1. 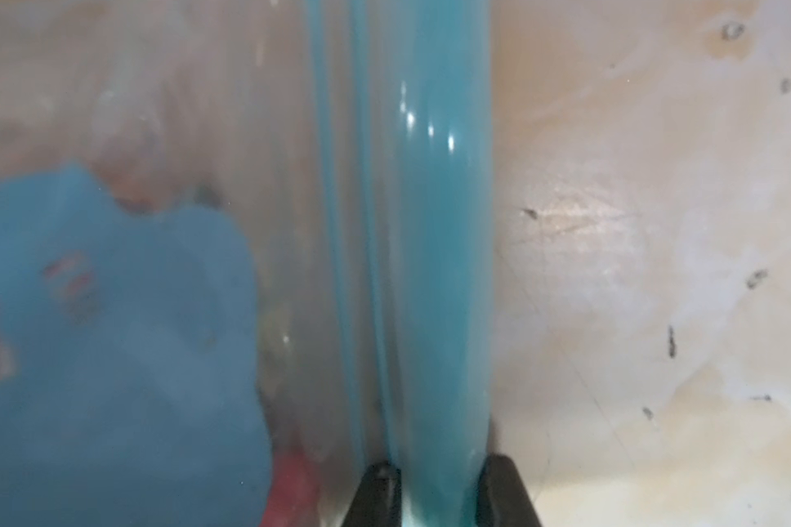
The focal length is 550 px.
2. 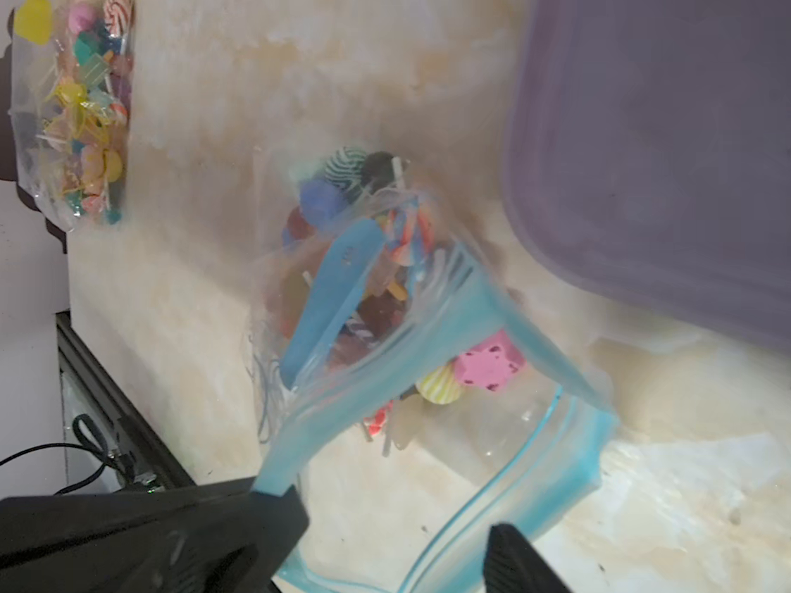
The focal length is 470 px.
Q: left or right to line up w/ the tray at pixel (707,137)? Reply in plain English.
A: To grasp the tray at pixel (707,137), the jaws have to slide right.
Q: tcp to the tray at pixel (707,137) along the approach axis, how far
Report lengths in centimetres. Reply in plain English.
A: In the pointing direction, the distance still to close between the jaws and the tray at pixel (707,137) is 6.4cm.
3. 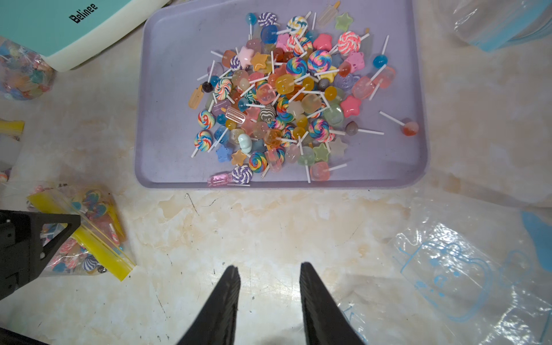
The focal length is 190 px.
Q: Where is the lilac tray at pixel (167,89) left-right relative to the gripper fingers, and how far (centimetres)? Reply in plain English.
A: The lateral move that lines the hand up with the lilac tray at pixel (167,89) is 16.5cm left.
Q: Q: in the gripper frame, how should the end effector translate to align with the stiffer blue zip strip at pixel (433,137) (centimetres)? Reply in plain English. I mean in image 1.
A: The sideways and vertical offset from the gripper's axis to the stiffer blue zip strip at pixel (433,137) is 0.0cm right and 6.1cm up.
